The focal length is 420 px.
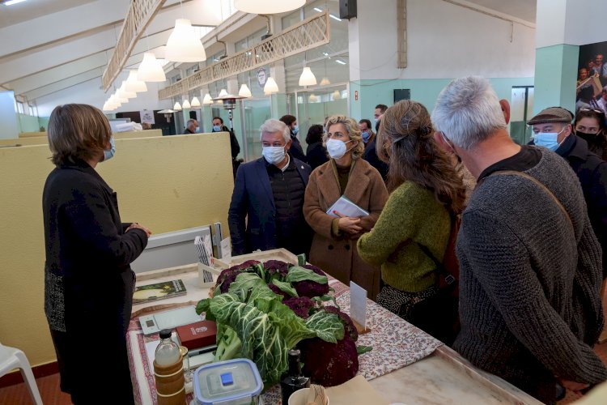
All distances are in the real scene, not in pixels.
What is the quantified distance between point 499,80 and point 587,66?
4.01 metres

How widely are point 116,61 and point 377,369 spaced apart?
8891 millimetres

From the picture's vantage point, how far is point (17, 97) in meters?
15.6

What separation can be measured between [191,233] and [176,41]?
1.81 metres

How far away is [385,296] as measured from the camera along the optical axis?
1.77m

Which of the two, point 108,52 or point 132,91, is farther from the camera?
point 108,52

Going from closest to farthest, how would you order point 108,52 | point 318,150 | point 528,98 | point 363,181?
1. point 363,181
2. point 318,150
3. point 528,98
4. point 108,52

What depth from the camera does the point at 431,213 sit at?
5.27 feet

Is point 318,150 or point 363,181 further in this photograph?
point 318,150

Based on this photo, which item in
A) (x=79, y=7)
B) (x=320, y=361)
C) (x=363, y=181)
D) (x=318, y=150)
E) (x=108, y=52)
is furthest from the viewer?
(x=108, y=52)

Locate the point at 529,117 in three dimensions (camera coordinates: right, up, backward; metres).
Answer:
(4.73, 1.79, -8.77)

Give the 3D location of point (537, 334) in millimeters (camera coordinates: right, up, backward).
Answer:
(579, -325, -1035)

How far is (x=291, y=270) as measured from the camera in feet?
5.22

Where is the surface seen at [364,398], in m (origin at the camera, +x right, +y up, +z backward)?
(0.16, -0.51, -1.09)

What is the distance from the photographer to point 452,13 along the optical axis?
7.51 meters

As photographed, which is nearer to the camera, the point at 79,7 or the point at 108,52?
the point at 79,7

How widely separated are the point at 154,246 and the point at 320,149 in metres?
3.02

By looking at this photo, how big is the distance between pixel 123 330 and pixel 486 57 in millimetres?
8223

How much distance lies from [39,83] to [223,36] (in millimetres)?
6868

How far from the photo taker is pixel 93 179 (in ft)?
5.21

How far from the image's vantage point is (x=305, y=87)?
9297 millimetres

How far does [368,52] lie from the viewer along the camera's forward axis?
700cm

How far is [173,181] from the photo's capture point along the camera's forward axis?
9.99ft
